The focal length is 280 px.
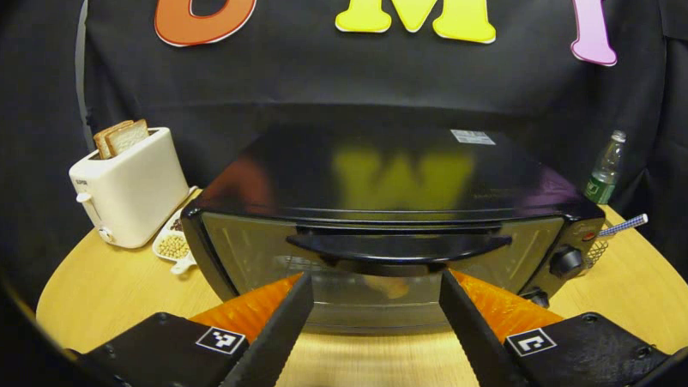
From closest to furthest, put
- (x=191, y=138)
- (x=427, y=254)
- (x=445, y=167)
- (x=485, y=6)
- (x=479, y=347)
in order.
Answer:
1. (x=479, y=347)
2. (x=427, y=254)
3. (x=445, y=167)
4. (x=485, y=6)
5. (x=191, y=138)

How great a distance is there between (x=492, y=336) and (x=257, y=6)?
1.958ft

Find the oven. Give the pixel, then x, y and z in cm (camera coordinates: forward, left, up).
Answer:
(389,223), at (14.8, -2.4, -1.9)

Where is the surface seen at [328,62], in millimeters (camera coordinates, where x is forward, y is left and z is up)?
(439, 34, 264)

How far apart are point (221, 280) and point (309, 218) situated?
0.110 metres

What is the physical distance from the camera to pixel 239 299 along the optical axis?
115 millimetres

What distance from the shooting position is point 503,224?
0.142 metres

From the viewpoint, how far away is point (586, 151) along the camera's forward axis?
18.30 inches

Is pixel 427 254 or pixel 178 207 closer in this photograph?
pixel 427 254

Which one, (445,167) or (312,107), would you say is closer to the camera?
(445,167)

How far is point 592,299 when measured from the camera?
218mm

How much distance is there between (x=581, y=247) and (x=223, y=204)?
0.261 m

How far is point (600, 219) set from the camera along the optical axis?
0.133m

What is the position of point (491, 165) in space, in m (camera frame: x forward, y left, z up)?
(0.217, -0.131, 0.026)

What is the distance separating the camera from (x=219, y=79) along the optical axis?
0.460 m

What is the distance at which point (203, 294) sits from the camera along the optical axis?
28.9 centimetres

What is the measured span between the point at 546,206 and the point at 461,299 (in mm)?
103

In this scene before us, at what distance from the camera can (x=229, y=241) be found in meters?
0.168
